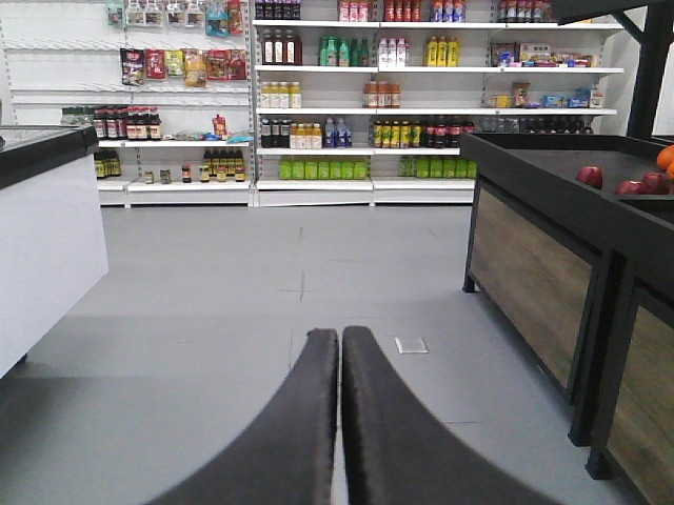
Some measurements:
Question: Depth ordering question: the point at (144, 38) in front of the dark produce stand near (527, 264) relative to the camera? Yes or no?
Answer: No

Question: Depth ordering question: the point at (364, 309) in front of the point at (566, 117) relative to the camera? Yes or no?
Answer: Yes

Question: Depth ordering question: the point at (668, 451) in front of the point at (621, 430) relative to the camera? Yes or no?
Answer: Yes

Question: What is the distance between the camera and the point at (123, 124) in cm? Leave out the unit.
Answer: 383

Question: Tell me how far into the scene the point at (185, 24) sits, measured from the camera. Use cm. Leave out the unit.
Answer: 385

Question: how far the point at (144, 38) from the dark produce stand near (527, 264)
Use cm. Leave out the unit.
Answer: 332

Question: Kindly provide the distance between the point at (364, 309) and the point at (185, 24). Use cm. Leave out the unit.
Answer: 273

